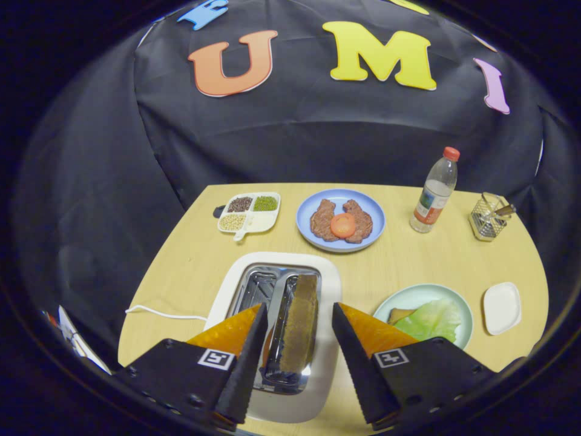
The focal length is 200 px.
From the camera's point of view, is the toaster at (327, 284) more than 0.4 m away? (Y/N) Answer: N
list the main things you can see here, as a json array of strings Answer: ["toaster", "bread slice", "plate with meat and a tomato slice", "plate with lettuce", "divided dish", "bottle", "wire basket", "small white dish", "table", "dark cloth", "large letters", "gripper fingers"]
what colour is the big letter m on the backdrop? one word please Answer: yellow
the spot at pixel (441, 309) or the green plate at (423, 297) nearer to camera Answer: The spot at pixel (441, 309)
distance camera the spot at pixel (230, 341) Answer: 0.079 m
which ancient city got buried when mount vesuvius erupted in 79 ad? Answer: pompeii
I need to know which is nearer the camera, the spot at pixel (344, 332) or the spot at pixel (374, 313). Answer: The spot at pixel (344, 332)
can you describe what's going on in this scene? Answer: a gripper with two fingers is reaching over a light wooden table that has a toaster and several dishes of food on it. there's a slice of bread in the toaster, and a bottle and a small wire basket stand nearby. a dark cloth with big colourful letters hangs behind the table.
